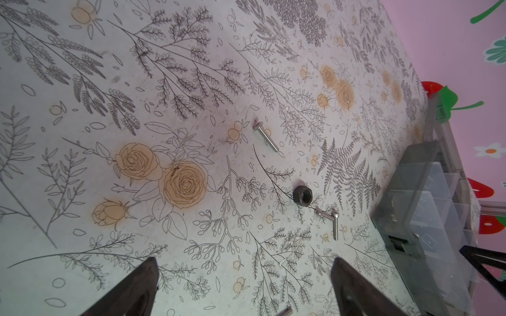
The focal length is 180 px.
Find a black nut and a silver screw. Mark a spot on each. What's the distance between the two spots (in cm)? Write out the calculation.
Black nut: at (303, 193), depth ≈ 21.4 cm
Silver screw: at (259, 125), depth ≈ 18.6 cm
Gap in the image plane ≈ 9.0 cm
Depth gap = 21.4 − 18.6 = 2.8 cm
Distance = √(gap in the image plane² + depth gap²) = √(9.0² + 2.8²) = 9.4 cm
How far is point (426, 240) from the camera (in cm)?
29.8
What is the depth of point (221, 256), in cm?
16.7
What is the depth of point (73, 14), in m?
0.127
